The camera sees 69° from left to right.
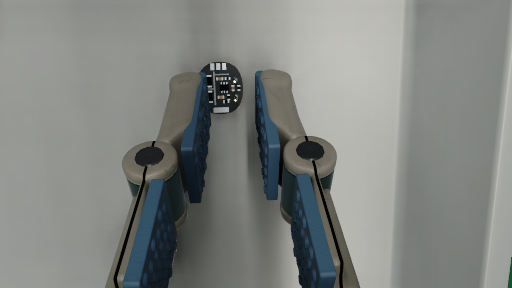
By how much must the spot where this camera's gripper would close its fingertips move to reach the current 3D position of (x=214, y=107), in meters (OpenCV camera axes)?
(-0.012, -0.009, 0.046)

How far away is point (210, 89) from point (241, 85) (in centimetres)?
1.5

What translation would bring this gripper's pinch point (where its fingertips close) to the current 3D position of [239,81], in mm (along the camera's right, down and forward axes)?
(1, -22, 43)

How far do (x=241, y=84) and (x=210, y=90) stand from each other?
0.01m

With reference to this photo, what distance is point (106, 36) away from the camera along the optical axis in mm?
174

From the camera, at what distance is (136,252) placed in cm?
8.0

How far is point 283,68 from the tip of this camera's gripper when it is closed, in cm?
5.7

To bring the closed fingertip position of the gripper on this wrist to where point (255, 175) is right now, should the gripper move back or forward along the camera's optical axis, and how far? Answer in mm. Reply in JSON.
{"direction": "forward", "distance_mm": 56}

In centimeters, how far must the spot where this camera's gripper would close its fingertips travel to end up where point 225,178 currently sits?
6.2

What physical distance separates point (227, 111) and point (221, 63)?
23 mm

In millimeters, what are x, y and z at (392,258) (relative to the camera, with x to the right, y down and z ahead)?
(75, 63, 204)

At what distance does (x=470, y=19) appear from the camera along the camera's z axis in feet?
0.51

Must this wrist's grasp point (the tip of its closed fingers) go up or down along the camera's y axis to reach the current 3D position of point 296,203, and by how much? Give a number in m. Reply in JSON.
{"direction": "down", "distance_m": 0.024}

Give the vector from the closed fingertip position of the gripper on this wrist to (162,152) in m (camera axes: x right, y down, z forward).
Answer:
(-0.017, 0.011, -0.034)

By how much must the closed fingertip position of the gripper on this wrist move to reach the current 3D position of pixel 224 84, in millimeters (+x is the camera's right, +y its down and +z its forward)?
(-6, -20, 43)

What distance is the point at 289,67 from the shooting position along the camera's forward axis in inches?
7.11

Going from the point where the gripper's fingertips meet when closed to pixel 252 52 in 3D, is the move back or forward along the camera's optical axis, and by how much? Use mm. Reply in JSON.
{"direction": "forward", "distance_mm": 42}

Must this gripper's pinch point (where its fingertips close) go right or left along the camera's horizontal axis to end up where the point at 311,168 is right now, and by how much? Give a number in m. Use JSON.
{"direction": "right", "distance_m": 0.023}

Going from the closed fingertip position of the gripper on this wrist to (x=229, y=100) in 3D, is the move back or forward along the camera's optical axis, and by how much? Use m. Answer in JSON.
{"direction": "forward", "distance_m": 0.045}

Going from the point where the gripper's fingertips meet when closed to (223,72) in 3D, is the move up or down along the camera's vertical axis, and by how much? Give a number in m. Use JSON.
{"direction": "up", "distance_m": 0.026}
